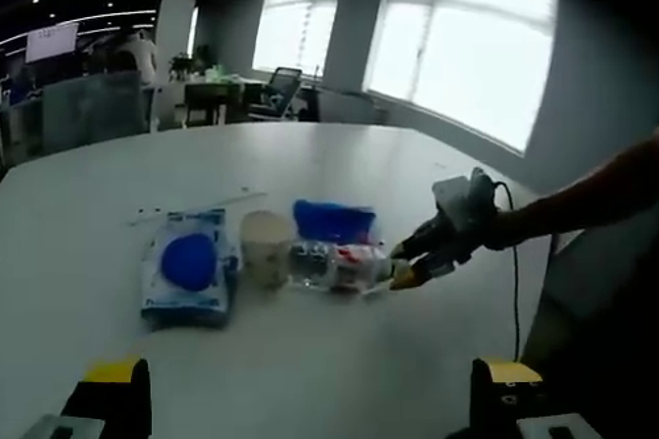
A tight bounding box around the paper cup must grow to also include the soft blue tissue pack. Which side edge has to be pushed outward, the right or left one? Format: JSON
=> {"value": "left"}
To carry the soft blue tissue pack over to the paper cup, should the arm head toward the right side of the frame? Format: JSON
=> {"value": "yes"}
